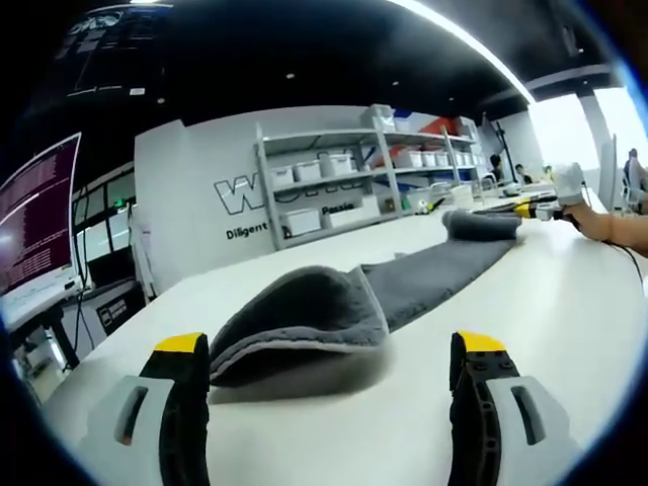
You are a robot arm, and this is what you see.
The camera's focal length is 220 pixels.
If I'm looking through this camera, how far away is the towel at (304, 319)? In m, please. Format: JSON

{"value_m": 0.181}

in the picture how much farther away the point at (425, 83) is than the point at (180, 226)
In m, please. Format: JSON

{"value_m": 0.401}

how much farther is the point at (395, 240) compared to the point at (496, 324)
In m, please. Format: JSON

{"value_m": 0.497}

